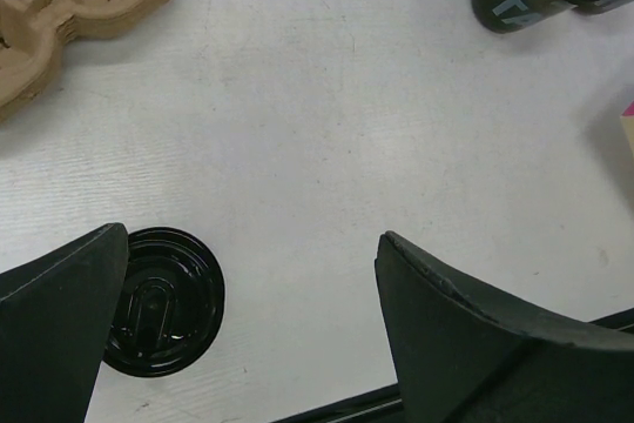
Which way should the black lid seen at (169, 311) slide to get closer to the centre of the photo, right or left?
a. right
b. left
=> a
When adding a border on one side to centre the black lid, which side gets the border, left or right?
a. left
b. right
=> a
